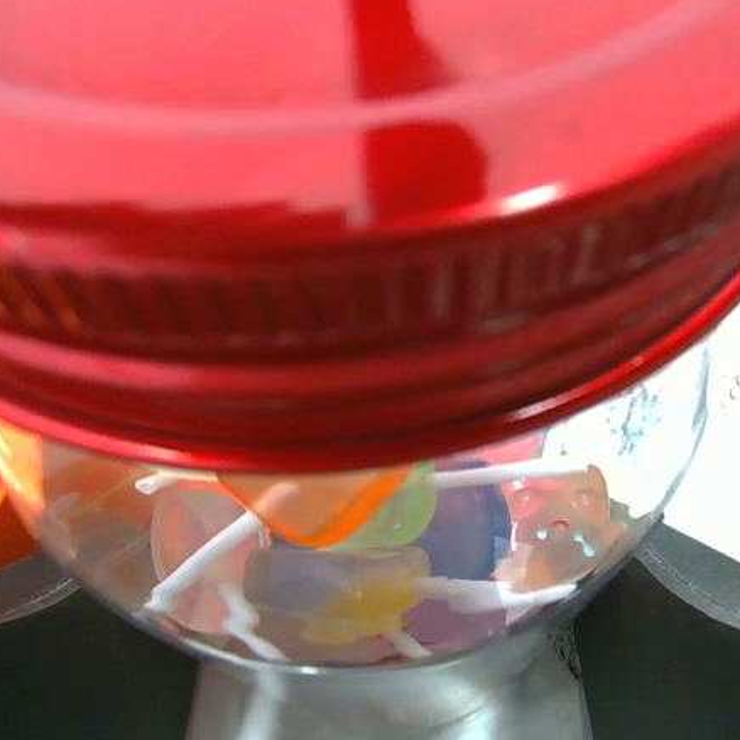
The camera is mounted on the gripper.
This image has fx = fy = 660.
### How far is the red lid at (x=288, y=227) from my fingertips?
Approximately 0.113 metres.

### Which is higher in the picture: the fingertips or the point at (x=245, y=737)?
The fingertips.

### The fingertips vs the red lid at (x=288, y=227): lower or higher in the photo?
Lower.

